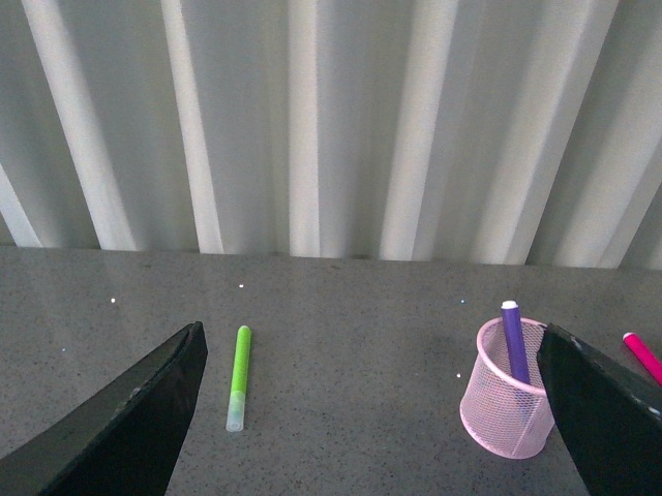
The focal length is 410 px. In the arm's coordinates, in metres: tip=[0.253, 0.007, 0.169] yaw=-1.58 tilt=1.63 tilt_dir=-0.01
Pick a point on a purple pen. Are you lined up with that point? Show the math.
Purple pen: at (509, 307)
Spot straight below the gripper: below the image
Gap right in the image ≈ 0.159 m
Gap up in the image ≈ 0.232 m
Image right, in the arm's axes = (cos(yaw), sin(yaw)) = (cos(-1.58), sin(-1.58)) = (-0.009, -1.000)
Image up, in the arm's axes = (-sin(yaw), cos(yaw)) = (1.000, -0.009)
Move = gap right × image right + gap up × image up = 0.159 × (-0.009, -1.000) + 0.232 × (1.000, -0.009) = (0.231, -0.161) m
New position = tip + move = (0.253, 0.007) + (0.231, -0.161) = (0.484, -0.154) m
Distance to move = √(0.231² + (-0.161)²) = 0.282 m
Lined up (within 0.02 m)? 0.282 ≥ 0.02, so no
